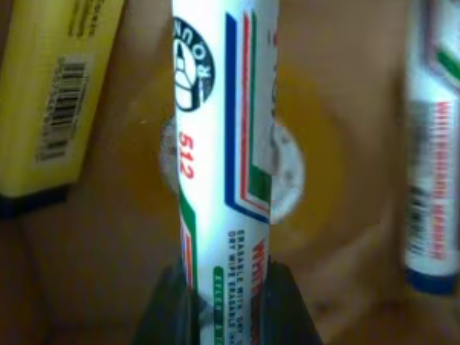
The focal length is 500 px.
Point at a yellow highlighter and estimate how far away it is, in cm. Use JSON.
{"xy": [58, 48], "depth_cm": 11.8}
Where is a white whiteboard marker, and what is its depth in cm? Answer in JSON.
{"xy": [222, 109], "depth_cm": 6.7}
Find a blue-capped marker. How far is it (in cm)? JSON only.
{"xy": [440, 95], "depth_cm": 12.4}
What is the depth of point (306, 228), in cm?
15.2
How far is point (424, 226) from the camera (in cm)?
13.8
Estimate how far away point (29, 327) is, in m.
0.15
